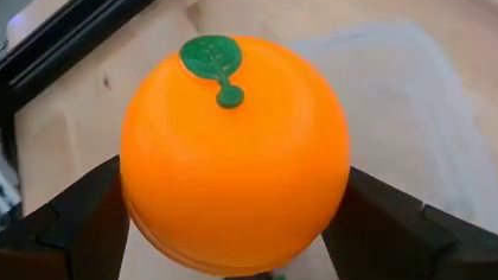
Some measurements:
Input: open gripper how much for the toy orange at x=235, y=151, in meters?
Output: 0.050
